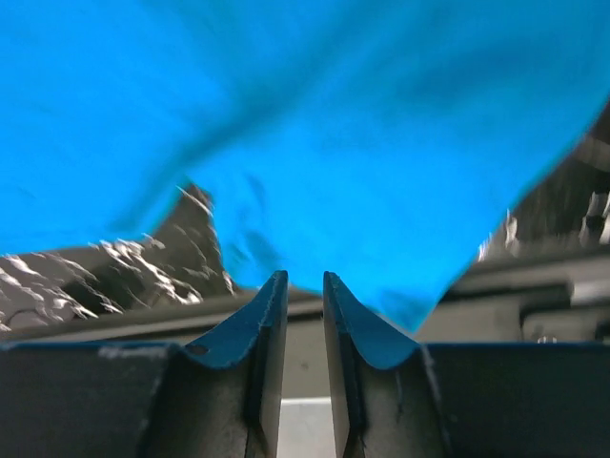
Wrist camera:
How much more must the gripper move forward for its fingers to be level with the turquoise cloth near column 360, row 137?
8.1 centimetres.
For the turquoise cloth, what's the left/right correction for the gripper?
Right 2.9 centimetres.
